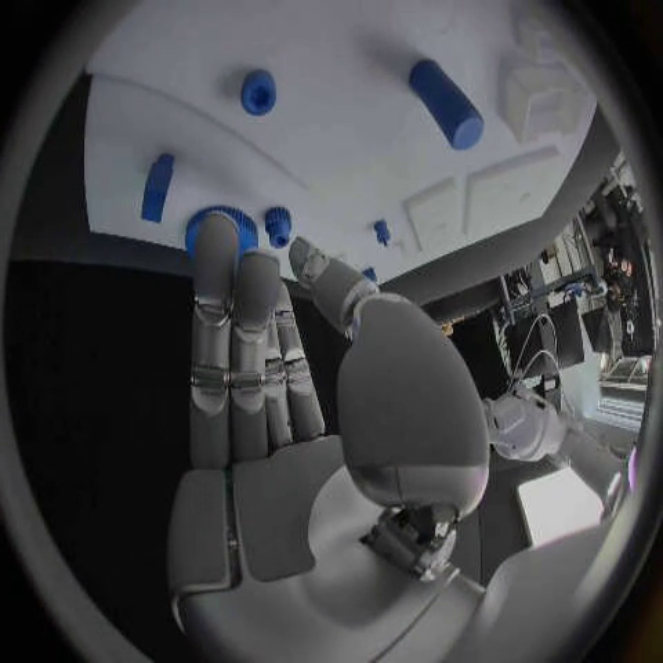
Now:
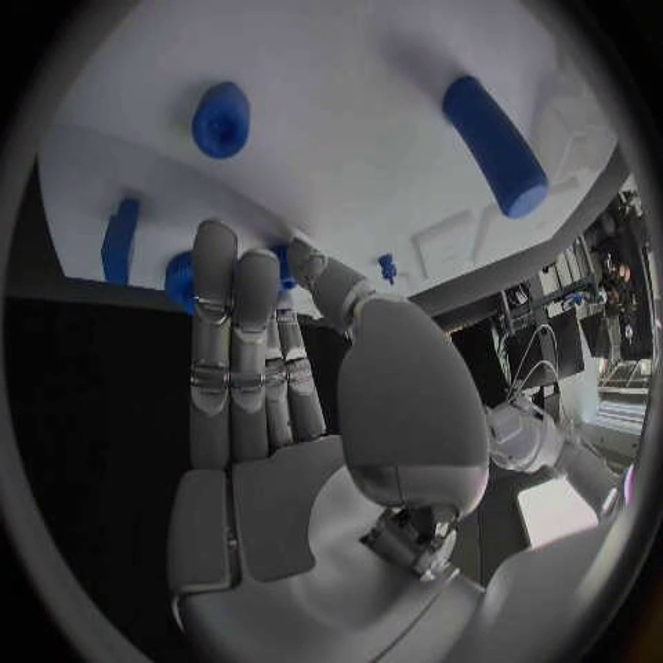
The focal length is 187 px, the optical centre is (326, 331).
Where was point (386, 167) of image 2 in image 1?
[373, 136]
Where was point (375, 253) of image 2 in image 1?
[370, 218]
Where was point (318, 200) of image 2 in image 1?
[321, 164]
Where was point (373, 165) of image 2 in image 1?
[363, 133]
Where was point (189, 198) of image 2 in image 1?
[218, 157]
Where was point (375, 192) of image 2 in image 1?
[366, 157]
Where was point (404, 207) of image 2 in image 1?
[392, 172]
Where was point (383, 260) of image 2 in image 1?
[378, 225]
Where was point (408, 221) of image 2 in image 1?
[397, 186]
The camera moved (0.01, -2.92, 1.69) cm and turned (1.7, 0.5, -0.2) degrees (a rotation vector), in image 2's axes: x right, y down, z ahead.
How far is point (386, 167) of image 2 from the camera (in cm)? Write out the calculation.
In image 1: (373, 136)
Lens distortion: too large to triangulate
Estimated depth ≈ 7.0 cm
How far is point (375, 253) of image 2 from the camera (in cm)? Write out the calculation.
In image 1: (370, 218)
Lens distortion: too large to triangulate
Estimated depth ≈ 14.8 cm
